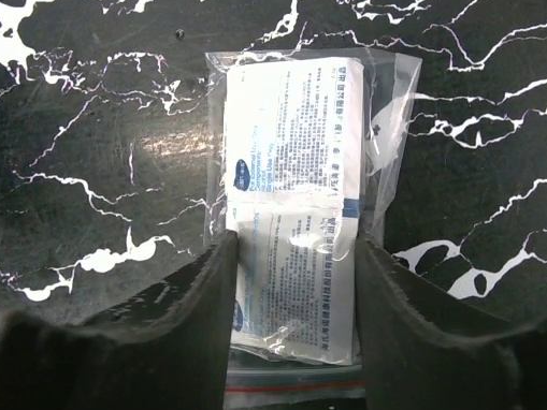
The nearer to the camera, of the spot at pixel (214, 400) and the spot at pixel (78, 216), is the spot at pixel (214, 400).
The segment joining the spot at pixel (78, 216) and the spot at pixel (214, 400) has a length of 90 millimetres.
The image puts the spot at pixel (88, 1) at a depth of 162 millimetres.
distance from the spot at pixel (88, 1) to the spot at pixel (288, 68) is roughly 86 millimetres
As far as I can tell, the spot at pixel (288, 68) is 139 millimetres from the camera.
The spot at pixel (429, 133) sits 151 millimetres from the camera.
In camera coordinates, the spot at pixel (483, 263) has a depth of 148 millimetres.
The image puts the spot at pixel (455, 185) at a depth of 149 millimetres.
